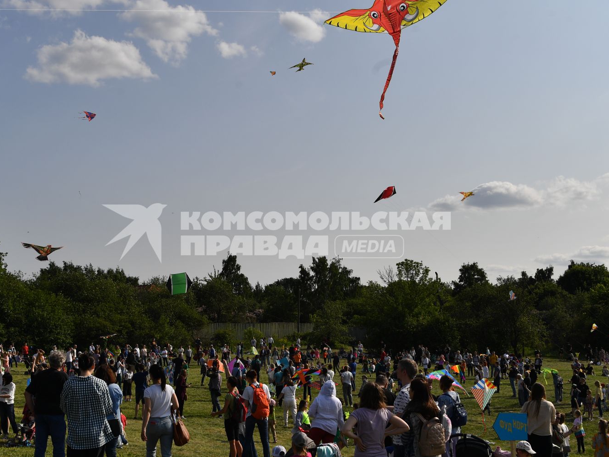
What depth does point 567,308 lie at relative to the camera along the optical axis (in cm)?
6381

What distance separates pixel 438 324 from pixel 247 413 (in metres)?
39.8

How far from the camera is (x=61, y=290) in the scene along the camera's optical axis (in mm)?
56925

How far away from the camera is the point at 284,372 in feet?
52.5

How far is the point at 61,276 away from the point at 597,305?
50688 millimetres

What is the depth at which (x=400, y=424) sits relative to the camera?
493 cm

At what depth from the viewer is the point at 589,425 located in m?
18.4

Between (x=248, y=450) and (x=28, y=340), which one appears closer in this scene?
(x=248, y=450)

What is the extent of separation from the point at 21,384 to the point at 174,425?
59.5 feet

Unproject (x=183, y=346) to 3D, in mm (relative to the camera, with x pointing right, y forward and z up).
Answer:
(-10075, 48145, -9743)

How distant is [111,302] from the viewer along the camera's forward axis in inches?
2063

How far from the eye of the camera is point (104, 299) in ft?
178

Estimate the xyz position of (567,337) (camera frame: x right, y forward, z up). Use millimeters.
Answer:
(22294, 51069, -9269)

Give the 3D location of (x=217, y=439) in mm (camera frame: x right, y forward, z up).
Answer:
(-2018, 13515, -4896)

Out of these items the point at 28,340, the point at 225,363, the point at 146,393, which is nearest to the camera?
the point at 146,393

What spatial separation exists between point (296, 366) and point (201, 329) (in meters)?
31.2

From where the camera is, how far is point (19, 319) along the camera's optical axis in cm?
4239

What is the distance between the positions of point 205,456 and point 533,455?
215 inches

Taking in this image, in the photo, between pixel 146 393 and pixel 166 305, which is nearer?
pixel 146 393

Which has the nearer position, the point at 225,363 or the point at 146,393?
the point at 146,393

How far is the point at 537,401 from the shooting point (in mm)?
7499

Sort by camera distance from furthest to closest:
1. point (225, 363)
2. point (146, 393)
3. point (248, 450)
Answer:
1. point (225, 363)
2. point (248, 450)
3. point (146, 393)

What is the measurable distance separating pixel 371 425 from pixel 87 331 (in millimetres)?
46707
